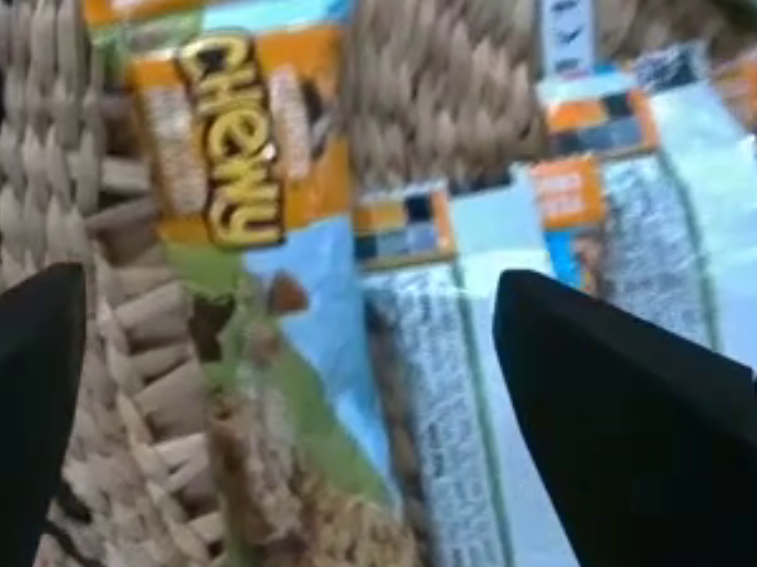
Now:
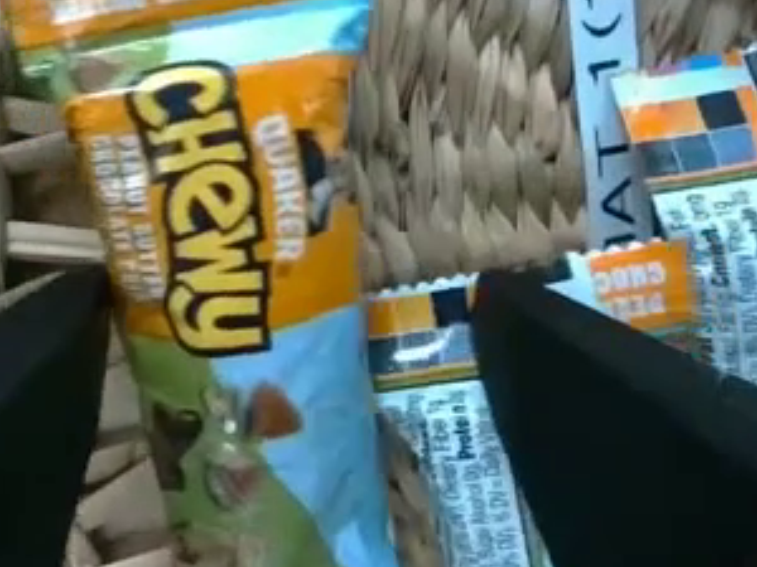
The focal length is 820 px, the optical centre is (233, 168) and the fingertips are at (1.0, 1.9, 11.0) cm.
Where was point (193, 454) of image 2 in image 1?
[227, 329]
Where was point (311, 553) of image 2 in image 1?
[319, 406]
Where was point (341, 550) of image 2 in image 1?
[342, 409]
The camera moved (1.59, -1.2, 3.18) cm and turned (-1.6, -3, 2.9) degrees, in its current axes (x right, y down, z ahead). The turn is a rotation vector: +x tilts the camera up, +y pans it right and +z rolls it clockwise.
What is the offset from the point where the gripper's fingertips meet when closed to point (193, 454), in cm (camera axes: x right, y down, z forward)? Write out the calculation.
Same point in image 1: (227, 329)
Lens distortion: small
With the camera's turn undone = (227, 329) rotated by (1.6, 3, -2.9) degrees = (277, 305)
Parallax in y = 305 - 454 = -149 px
Pixels from centre = 305 - 168 = 137 px
Depth = (focal length × move down - pixels from centre × move ahead) / parallax = (820 × (-1.2) - 137 × 3.18) / (-149) = (-984 - 435.66) / (-149) = -1419.66 / (-149) = 9.5 cm
Right of the camera = (x - centre x) × depth / focal length = (193 - 233) × 9.5 / 820 = -0.5 cm
Down from the camera = (y - centre y) × depth / focal length = (454 - 168) × 9.5 / 820 = 3.3 cm
From the fingertips = (right, down, depth) - fingertips = (-0.5, 3.3, 9.5) - (1.0, 1.9, 11.0) = (-1.5, 1.4, -1.5) cm
Between the fingers? yes
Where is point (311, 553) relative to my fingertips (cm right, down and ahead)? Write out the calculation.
Same point in image 1: (319, 406)
Lens distortion: small
With the camera's turn undone = (319, 406) rotated by (1.6, 3, -2.9) degrees = (373, 377)
Parallax in y = 377 - 553 = -176 px
Pixels from centre = 377 - 168 = 209 px
Depth = (focal length × move down - pixels from centre × move ahead) / parallax = (820 × (-1.2) - 209 × 3.18) / (-176) = (-984 - 664.62) / (-176) = -1648.62 / (-176) = 9.4 cm
Right of the camera = (x - centre x) × depth / focal length = (311 - 233) × 9.4 / 820 = 0.9 cm
Down from the camera = (y - centre y) × depth / focal length = (553 - 168) × 9.4 / 820 = 4.4 cm
From the fingertips = (right, down, depth) - fingertips = (0.9, 4.4, 9.4) - (1.0, 1.9, 11.0) = (-0.1, 2.5, -1.6) cm
Between the fingers? no
